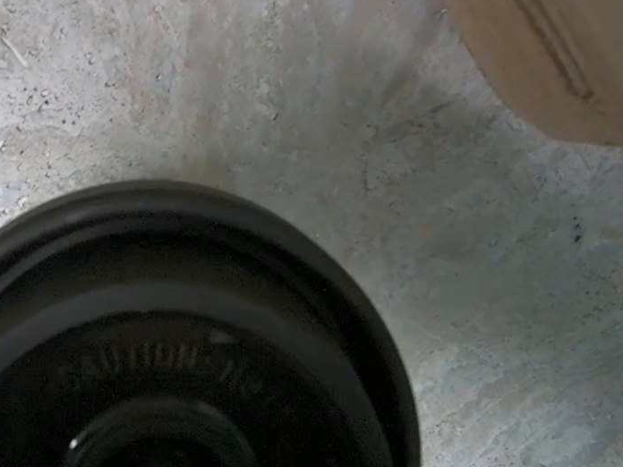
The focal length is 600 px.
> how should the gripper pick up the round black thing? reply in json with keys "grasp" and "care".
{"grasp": "pinch it by the raised outer rim", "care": "go gently and keep it level, in case it's on a cup with something in it"}
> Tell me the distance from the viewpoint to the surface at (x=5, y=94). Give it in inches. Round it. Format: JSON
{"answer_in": 7}
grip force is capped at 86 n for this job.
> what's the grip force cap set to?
86 n
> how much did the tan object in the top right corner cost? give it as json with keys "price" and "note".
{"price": null, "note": "can't tell the price from a photo"}
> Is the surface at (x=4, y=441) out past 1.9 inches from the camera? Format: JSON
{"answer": true}
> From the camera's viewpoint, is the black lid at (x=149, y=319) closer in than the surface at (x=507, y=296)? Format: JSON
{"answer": true}
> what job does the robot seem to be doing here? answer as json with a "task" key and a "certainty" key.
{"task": "maybe reaching for or moving a round black lid-like object on a grey surface", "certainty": "low, a single close-up doesn't show much"}
